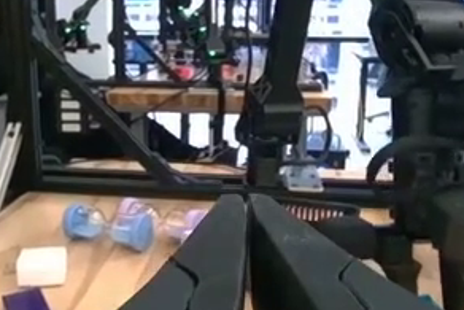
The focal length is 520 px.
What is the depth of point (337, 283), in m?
0.067
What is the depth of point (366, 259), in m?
0.406
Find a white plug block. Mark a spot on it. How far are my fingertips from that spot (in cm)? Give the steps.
Where the fingertips would meet: pixel (255, 220), depth ≈ 10.9 cm
White plug block: pixel (40, 259), depth ≈ 51.7 cm
Ahead = object depth − fingertip depth = 51.7 − 10.9 = 40.8 cm
Right of the fingertips ≈ -17.6 cm
Down from the fingertips ≈ 11.0 cm
Straight-line distance = √(ahead² + right² + down²) = √(40.8² + (-17.6)² + 11.0²) = 45.8 cm
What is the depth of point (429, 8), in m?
0.402
